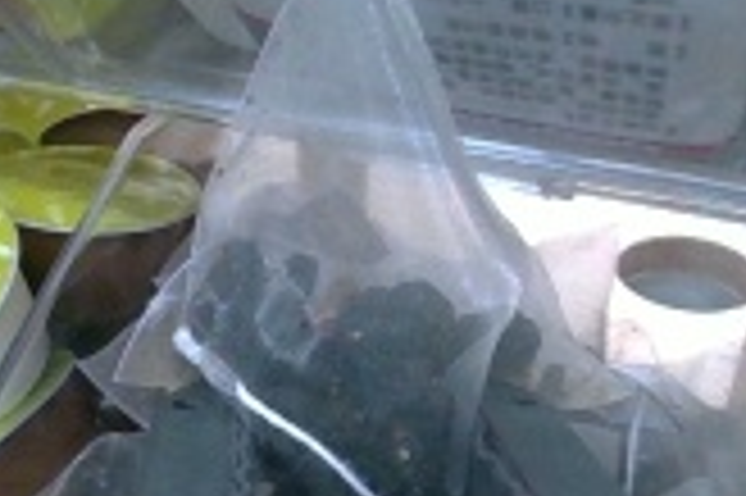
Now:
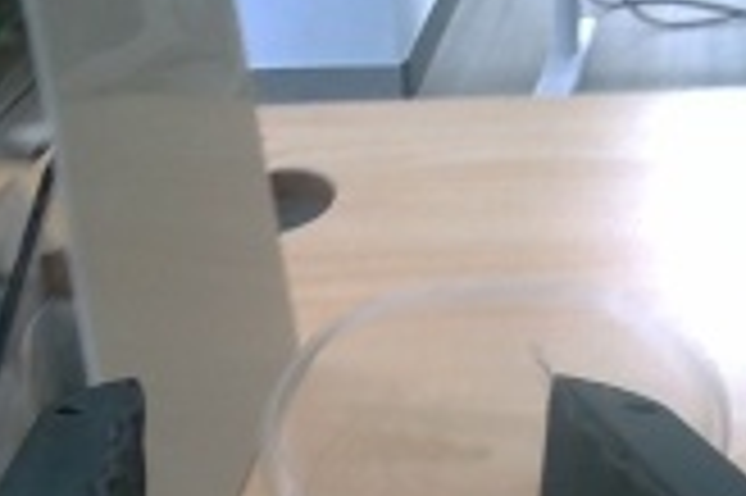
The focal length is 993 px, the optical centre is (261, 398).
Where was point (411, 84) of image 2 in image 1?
hidden
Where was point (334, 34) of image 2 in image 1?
hidden
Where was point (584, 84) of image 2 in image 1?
out of view
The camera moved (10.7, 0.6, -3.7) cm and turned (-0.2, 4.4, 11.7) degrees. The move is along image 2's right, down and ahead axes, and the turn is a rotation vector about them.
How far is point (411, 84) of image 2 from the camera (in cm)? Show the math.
Match in image 1: hidden, so can't triangulate
Depth by eye: about 186.3 cm
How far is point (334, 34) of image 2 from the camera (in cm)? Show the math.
Match in image 1: hidden, so can't triangulate
Depth by eye: about 184.0 cm
